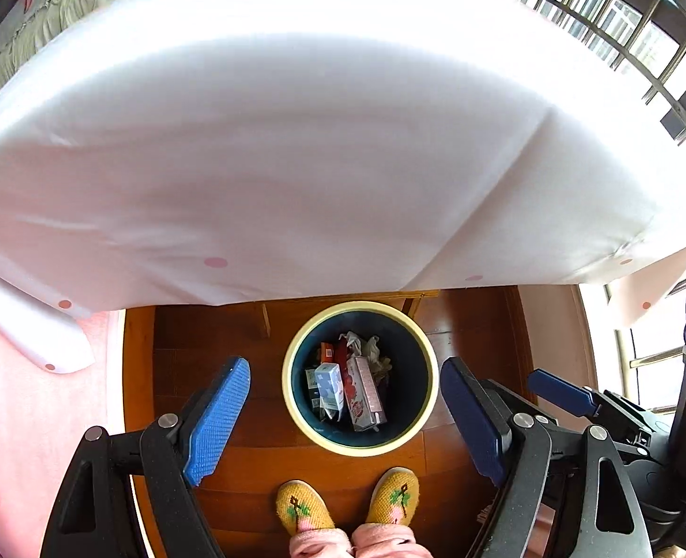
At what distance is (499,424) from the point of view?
0.069 m

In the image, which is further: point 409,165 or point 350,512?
point 350,512

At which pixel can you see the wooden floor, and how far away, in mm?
(238, 464), 548 mm

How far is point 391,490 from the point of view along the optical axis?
518mm

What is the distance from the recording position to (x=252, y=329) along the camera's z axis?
66.5 cm

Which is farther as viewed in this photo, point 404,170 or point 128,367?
point 128,367

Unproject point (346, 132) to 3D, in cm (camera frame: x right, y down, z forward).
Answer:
(0.1, -3.8, 6.8)

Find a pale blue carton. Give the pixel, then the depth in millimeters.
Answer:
(329, 384), 531 millimeters

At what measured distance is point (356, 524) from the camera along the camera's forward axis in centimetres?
51.7

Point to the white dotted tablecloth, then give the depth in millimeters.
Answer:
(284, 152), 72 millimeters

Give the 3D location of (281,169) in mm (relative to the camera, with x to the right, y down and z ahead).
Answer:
(-18, -32, 78)

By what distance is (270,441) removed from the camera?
0.580m

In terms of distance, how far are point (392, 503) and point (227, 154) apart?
0.694 metres

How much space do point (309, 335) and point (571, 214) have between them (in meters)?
0.414

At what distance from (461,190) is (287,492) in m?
0.680

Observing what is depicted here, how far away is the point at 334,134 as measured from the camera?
6.8 centimetres

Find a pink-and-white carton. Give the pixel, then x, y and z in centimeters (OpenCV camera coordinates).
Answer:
[366, 394], at (4.5, 21.6, 51.2)

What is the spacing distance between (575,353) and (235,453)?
795 mm

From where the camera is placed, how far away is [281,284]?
0.524 ft

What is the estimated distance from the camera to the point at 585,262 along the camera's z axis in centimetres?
15.4

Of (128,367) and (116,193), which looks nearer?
(116,193)
